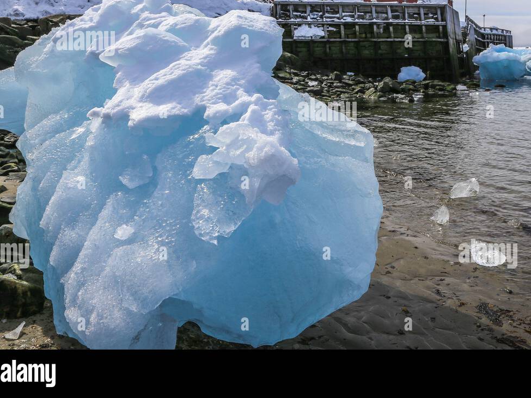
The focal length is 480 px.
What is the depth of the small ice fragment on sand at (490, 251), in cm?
462.5
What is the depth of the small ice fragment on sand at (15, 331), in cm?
293.4
